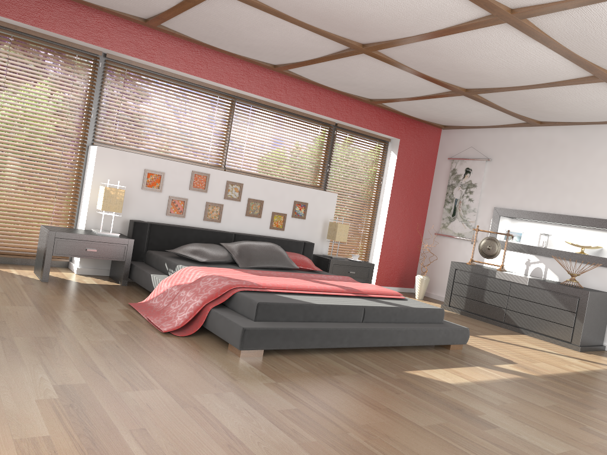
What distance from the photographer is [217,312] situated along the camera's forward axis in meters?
3.39

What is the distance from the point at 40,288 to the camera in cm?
404

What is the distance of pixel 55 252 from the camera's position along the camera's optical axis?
433 centimetres

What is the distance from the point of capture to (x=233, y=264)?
501 centimetres

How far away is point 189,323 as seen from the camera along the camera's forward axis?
138 inches

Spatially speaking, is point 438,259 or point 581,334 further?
point 438,259

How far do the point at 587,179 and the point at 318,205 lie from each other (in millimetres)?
3052

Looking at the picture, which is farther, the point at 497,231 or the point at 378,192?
the point at 378,192

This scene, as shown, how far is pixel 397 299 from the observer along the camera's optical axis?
4.49 meters

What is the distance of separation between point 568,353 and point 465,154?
316cm

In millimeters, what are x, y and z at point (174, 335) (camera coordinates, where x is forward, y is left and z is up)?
(3386, 831, -693)

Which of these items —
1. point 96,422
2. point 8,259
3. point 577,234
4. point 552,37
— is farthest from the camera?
point 577,234

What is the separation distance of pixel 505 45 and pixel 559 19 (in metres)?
0.55

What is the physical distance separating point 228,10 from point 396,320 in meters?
2.74

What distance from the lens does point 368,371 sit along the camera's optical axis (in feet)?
10.8

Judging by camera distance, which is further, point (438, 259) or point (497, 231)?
point (438, 259)

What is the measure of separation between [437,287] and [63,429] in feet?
20.1

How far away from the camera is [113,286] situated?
15.0 ft

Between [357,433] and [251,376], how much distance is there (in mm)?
740

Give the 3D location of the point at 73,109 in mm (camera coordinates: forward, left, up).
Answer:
(4921, 2156, 1101)

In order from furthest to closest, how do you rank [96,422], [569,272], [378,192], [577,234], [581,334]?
[378,192] → [577,234] → [569,272] → [581,334] → [96,422]

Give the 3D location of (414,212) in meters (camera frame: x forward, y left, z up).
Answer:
(7.52, -1.59, 0.21)

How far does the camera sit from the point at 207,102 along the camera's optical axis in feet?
18.9
